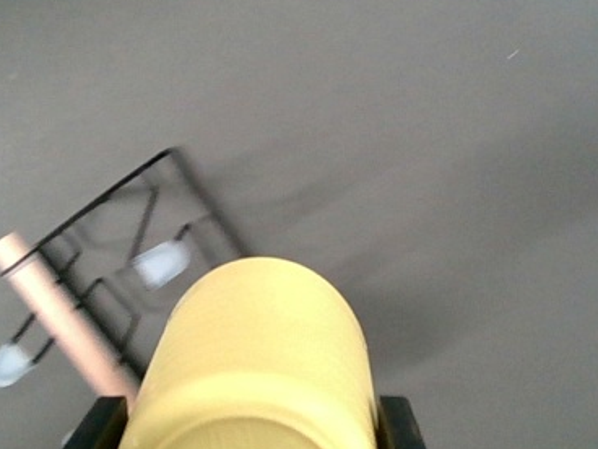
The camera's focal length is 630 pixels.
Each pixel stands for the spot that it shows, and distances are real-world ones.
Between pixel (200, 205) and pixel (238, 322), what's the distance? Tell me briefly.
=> 33.1 centimeters or so.
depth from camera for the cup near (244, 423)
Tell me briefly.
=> I'd say 12.8 centimeters.
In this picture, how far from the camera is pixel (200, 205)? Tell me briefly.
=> 48.1 centimeters.
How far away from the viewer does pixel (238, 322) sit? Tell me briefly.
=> Depth: 15.8 centimeters.
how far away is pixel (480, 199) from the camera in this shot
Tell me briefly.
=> I'd estimate 49.2 centimeters.
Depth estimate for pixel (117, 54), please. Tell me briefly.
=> About 45.2 centimeters.
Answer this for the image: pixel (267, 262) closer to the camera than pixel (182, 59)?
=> yes
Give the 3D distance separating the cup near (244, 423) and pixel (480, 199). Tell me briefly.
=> Straight line: 39.9 centimeters.
